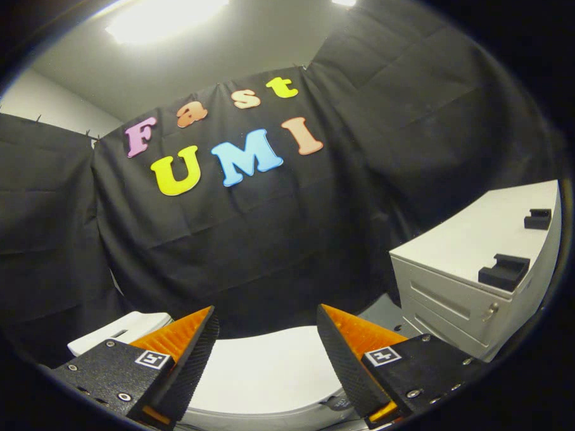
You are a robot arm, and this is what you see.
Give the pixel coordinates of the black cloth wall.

[258, 251]

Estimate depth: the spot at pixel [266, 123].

1173 mm

